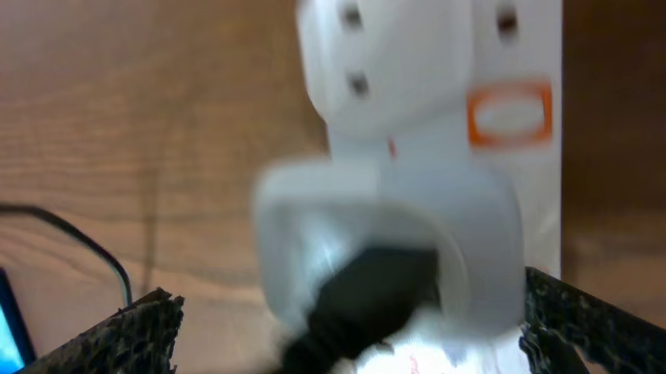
[INFO] the phone at (x=17, y=352) horizontal side vs hand: left
[INFO] Cam view up-or-down from the gripper's centerline for the phone at (x=17, y=352): down
[INFO] remaining stroke from the jaw tips to the phone at (x=17, y=352): 5.3 in
